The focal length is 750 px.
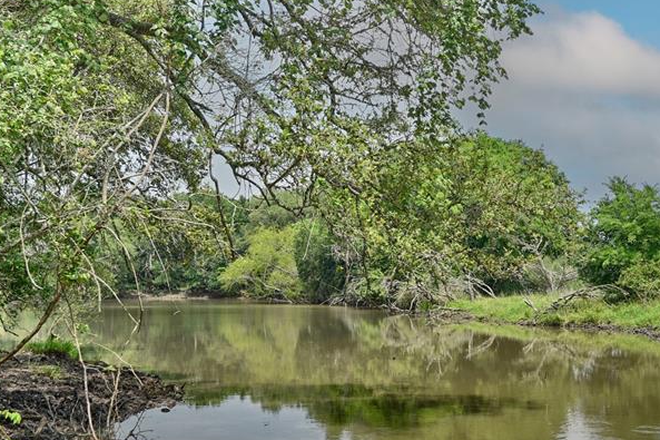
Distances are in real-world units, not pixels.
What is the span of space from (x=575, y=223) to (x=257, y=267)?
31.7 m

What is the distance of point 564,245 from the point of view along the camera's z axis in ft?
104

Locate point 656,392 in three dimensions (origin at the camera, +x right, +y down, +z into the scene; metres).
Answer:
(6.36, 3.36, 14.33)

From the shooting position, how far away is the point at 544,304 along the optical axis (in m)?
31.8

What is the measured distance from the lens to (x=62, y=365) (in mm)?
14199

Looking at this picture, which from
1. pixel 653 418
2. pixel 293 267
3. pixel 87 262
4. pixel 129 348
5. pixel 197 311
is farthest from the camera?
pixel 293 267

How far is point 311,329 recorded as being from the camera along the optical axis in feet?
101

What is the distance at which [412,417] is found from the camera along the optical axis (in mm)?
12342

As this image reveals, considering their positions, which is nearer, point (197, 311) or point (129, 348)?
point (129, 348)

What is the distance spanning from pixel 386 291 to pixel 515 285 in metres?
31.6

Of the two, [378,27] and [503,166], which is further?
[503,166]

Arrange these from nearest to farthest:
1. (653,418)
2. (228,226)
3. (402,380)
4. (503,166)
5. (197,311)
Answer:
(228,226)
(653,418)
(402,380)
(503,166)
(197,311)

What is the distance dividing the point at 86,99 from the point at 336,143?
2.93 m

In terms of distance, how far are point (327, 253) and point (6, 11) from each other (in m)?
36.0

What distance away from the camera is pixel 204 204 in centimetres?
1033

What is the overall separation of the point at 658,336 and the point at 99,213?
72.2ft

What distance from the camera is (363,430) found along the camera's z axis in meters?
11.4

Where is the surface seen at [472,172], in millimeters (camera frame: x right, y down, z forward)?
(2161, -715, 11431)

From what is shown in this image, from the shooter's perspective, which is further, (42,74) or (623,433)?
(623,433)

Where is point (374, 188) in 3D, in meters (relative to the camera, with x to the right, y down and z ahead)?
(0.54, -0.36, 9.04)

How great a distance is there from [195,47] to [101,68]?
1.10m

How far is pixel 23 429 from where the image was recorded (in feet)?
32.4

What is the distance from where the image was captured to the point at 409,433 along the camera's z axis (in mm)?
11037
